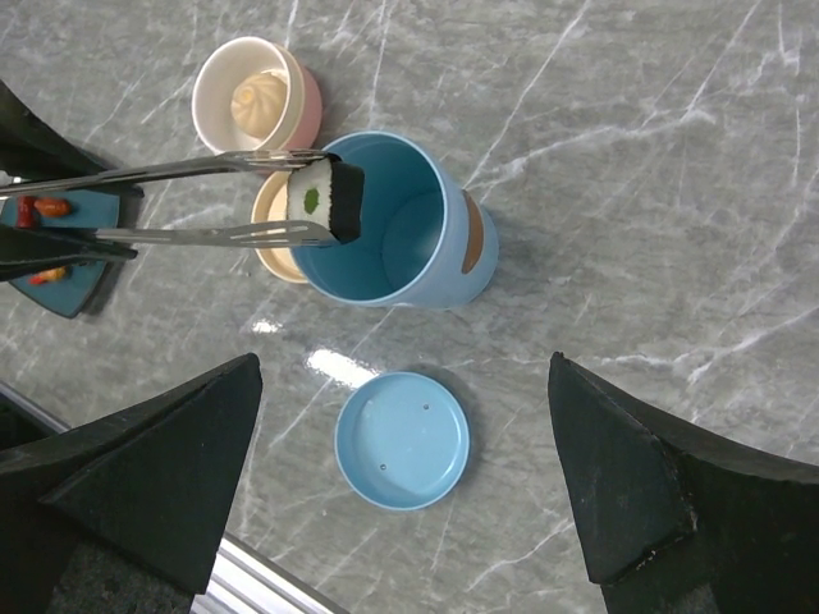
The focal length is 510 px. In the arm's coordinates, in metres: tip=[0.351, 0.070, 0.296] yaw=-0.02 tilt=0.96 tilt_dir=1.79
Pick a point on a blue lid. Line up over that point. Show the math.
Blue lid: pixel (402, 429)
Spot straight below the gripper: (530, 342)
Offset right in the image ≈ -0.109 m
Offset up in the image ≈ -0.076 m
Image right, in the arm's axes = (cos(yaw), sin(yaw)) = (cos(-0.02), sin(-0.02)) = (1.000, -0.020)
Image up, in the arm's axes = (-sin(yaw), cos(yaw)) = (0.020, 1.000)
Move = offset right × image right + offset up × image up = -0.109 × (1.000, -0.020) + (-0.076) × (0.020, 1.000) = (-0.111, -0.074) m
New position = tip + move = (0.351, 0.070) + (-0.111, -0.074) = (0.240, -0.004) m
Length of the move = √((-0.111)² + (-0.074)²) = 0.133 m
Lined up to begin with (within 0.02 m)? 0.133 ≥ 0.02, so no
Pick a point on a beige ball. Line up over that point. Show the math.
Beige ball: pixel (260, 96)
Spot straight below the gripper: (530, 342)
Offset right in the image ≈ -0.228 m
Offset up in the image ≈ 0.221 m
Image right, in the arm's axes = (cos(yaw), sin(yaw)) = (cos(-0.02), sin(-0.02)) = (1.000, -0.020)
Image up, in the arm's axes = (-sin(yaw), cos(yaw)) = (0.020, 1.000)
Move = offset right × image right + offset up × image up = -0.228 × (1.000, -0.020) + 0.221 × (0.020, 1.000) = (-0.224, 0.226) m
New position = tip + move = (0.351, 0.070) + (-0.224, 0.226) = (0.127, 0.296) m
Length of the move = √((-0.224)² + 0.226²) = 0.318 m
Lined up to begin with (within 0.02 m)? 0.318 ≥ 0.02, so no
